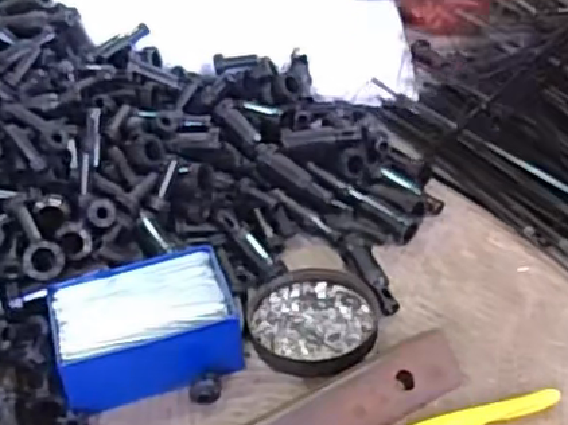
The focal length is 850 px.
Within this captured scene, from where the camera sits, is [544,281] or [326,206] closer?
[544,281]

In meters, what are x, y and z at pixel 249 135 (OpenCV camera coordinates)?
(-0.027, -0.063, 0.689)

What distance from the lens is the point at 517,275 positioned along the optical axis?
60.0cm

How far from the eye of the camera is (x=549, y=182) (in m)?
0.668

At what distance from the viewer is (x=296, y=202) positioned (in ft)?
2.157

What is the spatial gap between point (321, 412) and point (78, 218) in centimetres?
21.4

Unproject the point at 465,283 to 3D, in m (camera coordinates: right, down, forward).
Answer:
(0.129, 0.050, 0.602)

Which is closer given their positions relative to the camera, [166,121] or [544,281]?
[544,281]

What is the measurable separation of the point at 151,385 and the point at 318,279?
0.461 ft

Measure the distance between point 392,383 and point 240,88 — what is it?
12.51 inches

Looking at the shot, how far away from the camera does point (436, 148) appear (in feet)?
2.321

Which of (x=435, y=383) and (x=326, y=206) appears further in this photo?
(x=326, y=206)

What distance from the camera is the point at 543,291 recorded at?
586 millimetres

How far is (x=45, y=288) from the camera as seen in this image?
1.877ft

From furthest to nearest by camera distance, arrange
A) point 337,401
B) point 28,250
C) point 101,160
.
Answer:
point 101,160, point 28,250, point 337,401

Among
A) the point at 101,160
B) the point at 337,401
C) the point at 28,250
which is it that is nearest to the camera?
the point at 337,401

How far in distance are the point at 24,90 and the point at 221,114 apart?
154 millimetres

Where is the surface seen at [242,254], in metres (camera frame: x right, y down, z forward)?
(-0.029, 0.030, 0.614)

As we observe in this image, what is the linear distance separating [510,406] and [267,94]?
1.147 feet

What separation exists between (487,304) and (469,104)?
24.0 centimetres

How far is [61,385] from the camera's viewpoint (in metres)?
0.516

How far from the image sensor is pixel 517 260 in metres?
0.613

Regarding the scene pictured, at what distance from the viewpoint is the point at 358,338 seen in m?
0.562
